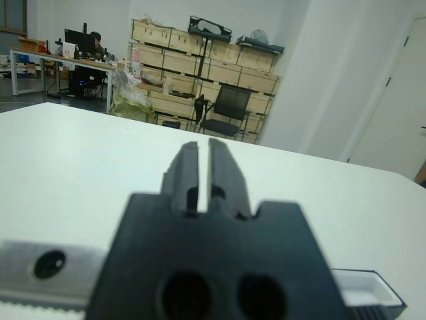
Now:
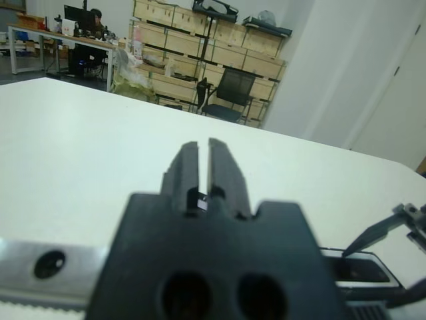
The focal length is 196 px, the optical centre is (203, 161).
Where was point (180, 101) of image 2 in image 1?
[178, 117]
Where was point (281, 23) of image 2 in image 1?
[273, 40]
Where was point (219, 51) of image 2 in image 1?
[215, 69]
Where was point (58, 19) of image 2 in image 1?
[59, 42]
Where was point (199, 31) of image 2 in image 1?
[195, 51]
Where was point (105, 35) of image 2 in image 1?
[104, 56]
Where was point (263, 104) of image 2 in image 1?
[260, 117]
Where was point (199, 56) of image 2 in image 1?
[195, 74]
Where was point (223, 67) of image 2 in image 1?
[220, 83]
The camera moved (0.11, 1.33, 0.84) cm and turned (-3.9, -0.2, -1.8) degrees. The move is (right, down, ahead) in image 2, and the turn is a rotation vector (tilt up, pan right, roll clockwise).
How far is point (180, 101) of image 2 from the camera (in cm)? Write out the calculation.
In image 1: (178, 117)
Lens distortion: small
With the camera's turn undone = (178, 117) rotated by (3.9, 0.2, 1.8) degrees = (180, 102)
Parallax in y = 102 - 101 = 1 px, too small to triangulate
Depth by eye ≈ 279.5 cm
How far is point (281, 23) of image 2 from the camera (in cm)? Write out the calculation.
In image 1: (273, 40)
Lens distortion: small
With the camera's turn undone = (273, 40) rotated by (3.9, 0.2, 1.8) degrees = (281, 23)
Parallax in x = 281 - 281 = 0 px, too small to triangulate
Depth by eye ≈ 288.5 cm
